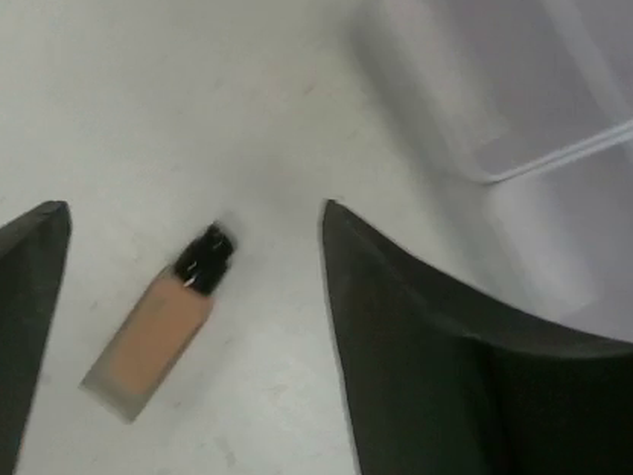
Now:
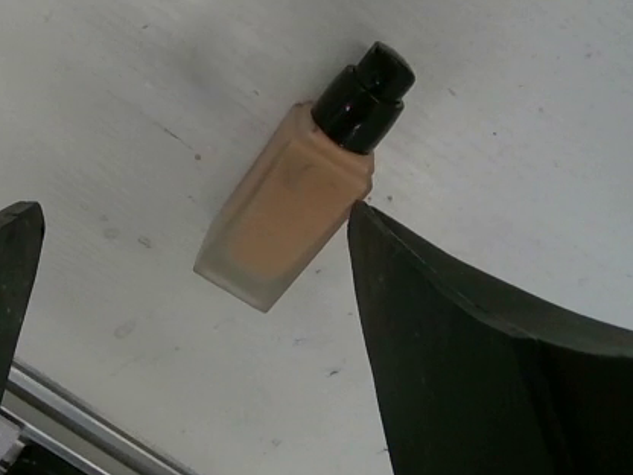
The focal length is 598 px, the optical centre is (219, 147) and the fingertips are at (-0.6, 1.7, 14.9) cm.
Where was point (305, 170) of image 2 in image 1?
[165, 302]
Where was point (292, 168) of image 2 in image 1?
[157, 301]
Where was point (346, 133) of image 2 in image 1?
[193, 278]
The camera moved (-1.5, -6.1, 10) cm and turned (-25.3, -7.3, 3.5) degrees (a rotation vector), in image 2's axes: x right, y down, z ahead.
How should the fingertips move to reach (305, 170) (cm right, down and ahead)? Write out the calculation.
Same point in image 1: (165, 302)
Lens distortion: small
Without the rotation = (165, 302) rotated by (25.3, 7.3, -3.5) degrees = (244, 34)
Disparity in y = 34 - 170 = -136 px
Pixels from centre = 34 - 147 = -113 px
Depth = (focal length * move down - pixels from centre * move ahead) / disparity = (598 * (-6.1) - (-113) * 10) / (-136) = (-3647.8 - (-1130)) / (-136) = -2517.8 / (-136) = 18.5 cm
Right of the camera = (x - centre x) * depth / focal length = (305 - 219) * 18.5 / 598 = 2.7 cm
Down from the camera = (y - centre y) * depth / focal length = (170 - 147) * 18.5 / 598 = 0.7 cm
From the fingertips = (right, down, depth) - fingertips = (2.7, 0.7, 18.5) - (-0.6, 1.7, 14.9) = (3.3, -1.0, 3.6) cm
If I closed now, would that point be between the fingertips? no
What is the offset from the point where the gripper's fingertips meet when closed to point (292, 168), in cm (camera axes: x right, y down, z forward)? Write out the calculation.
Same point in image 1: (157, 301)
Lens distortion: small
Without the rotation = (157, 301) rotated by (25.3, 7.3, -3.5) degrees = (236, 33)
Disparity in y = 33 - 168 = -135 px
Pixels from centre = 33 - 147 = -114 px
Depth = (focal length * move down - pixels from centre * move ahead) / disparity = (598 * (-6.1) - (-114) * 10) / (-135) = (-3647.8 - (-1140)) / (-135) = -2507.8 / (-135) = 18.6 cm
Right of the camera = (x - centre x) * depth / focal length = (292 - 219) * 18.6 / 598 = 2.3 cm
Down from the camera = (y - centre y) * depth / focal length = (168 - 147) * 18.6 / 598 = 0.7 cm
From the fingertips = (right, down, depth) - fingertips = (2.3, 0.7, 18.6) - (-0.6, 1.7, 14.9) = (2.9, -1.0, 3.7) cm
If I closed now, would that point be between the fingertips? no
